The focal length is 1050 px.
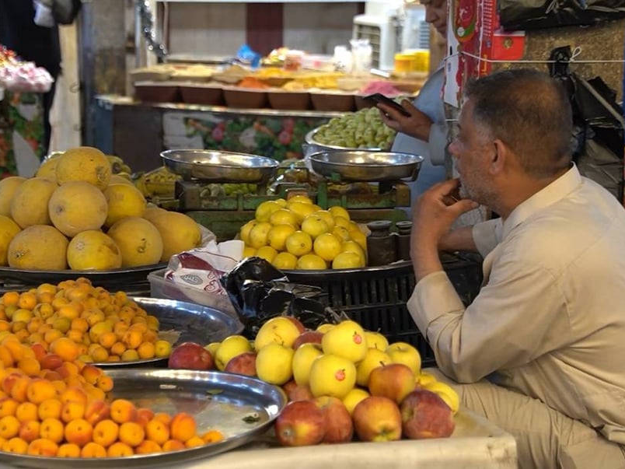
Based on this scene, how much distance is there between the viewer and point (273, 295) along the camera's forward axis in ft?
8.36

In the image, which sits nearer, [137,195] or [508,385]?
[508,385]

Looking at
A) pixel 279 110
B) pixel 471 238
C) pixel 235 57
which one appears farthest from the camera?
pixel 235 57

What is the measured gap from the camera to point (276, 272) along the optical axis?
2758mm

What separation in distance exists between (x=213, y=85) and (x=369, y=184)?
4291 millimetres

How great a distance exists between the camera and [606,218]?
254 cm

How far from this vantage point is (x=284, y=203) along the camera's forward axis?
347cm

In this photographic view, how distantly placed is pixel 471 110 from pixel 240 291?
73 cm

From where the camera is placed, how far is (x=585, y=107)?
11.5 feet

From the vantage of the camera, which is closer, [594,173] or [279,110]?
[594,173]

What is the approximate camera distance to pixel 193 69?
27.8 ft

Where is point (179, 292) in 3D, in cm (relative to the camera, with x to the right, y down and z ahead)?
(-37, 16, 289)

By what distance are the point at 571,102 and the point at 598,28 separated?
1.01ft

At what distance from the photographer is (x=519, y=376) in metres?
2.60

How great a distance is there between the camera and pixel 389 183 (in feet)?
12.4

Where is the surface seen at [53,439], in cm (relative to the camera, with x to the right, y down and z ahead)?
(-46, 36, 184)

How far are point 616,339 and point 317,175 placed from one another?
172 centimetres

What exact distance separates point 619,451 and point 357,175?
4.98 ft

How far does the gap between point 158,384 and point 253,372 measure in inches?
8.2

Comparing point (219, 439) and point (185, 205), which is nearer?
point (219, 439)

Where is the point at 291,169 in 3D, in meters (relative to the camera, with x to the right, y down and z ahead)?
(-0.09, -0.27, 4.25)

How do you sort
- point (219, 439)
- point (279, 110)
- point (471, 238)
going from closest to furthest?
point (219, 439) → point (471, 238) → point (279, 110)

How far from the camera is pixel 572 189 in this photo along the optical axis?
8.41ft
